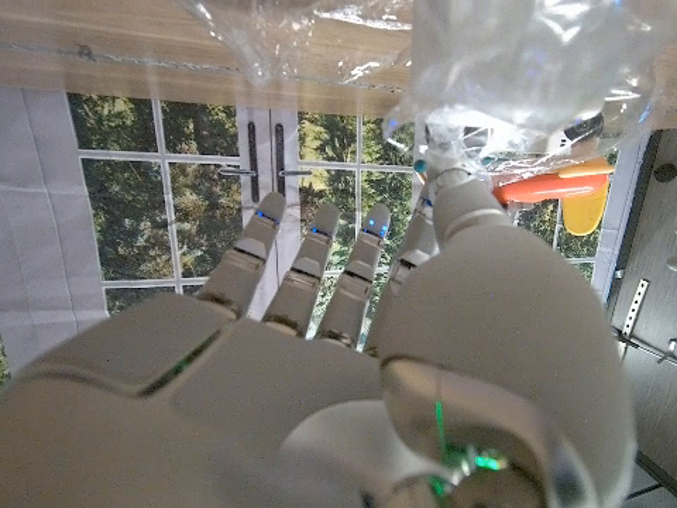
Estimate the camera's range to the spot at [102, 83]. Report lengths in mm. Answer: 437 mm.
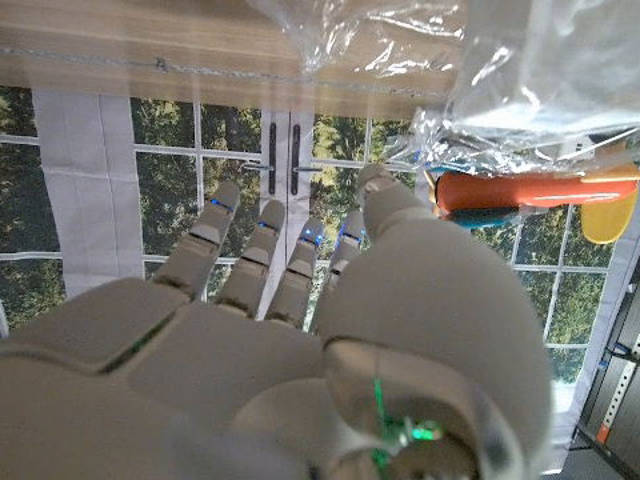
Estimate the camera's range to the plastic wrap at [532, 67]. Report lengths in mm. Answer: 94 mm.
